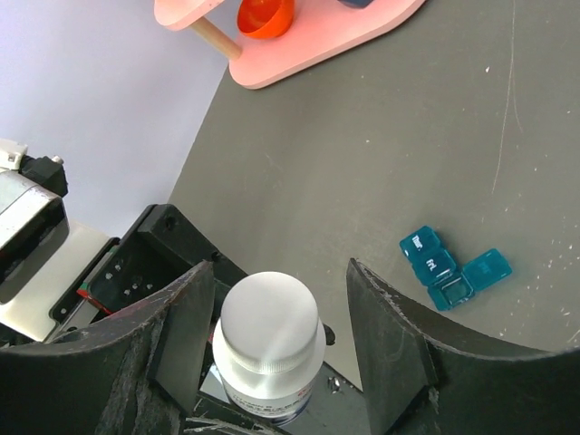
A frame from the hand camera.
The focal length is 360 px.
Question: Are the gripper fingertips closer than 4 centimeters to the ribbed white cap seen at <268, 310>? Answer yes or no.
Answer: yes

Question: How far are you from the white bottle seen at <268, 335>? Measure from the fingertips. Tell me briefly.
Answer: The distance from the fingertips to the white bottle seen at <268, 335> is 2.8 centimeters.

